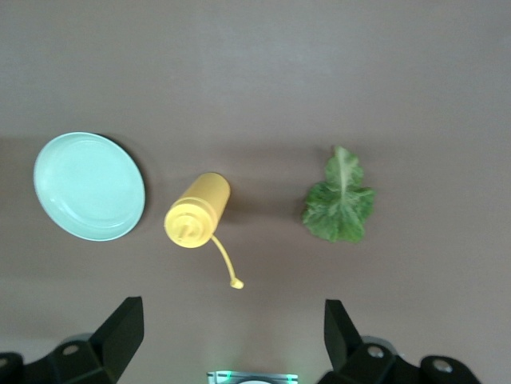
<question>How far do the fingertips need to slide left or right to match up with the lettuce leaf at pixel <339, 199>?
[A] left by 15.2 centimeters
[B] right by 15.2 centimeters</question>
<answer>B</answer>
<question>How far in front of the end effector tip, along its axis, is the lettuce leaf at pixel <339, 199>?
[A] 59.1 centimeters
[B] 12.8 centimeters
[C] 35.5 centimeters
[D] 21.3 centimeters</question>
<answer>C</answer>
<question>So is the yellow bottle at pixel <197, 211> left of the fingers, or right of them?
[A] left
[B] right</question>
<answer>A</answer>
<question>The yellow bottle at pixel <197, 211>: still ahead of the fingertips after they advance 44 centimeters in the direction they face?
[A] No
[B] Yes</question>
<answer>A</answer>
